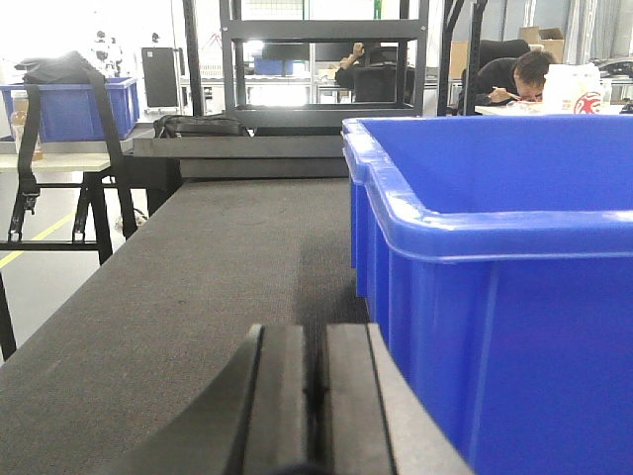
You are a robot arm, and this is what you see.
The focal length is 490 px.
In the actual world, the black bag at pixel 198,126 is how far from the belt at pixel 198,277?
849 millimeters

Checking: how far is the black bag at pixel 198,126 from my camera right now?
1327 millimeters

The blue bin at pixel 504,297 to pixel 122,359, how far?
316 millimeters

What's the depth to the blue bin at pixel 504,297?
214 millimeters

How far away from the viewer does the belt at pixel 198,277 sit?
556 millimeters

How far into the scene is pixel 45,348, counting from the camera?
428 millimeters

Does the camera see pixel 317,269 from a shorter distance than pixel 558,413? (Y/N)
N

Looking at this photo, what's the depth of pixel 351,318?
459 millimeters

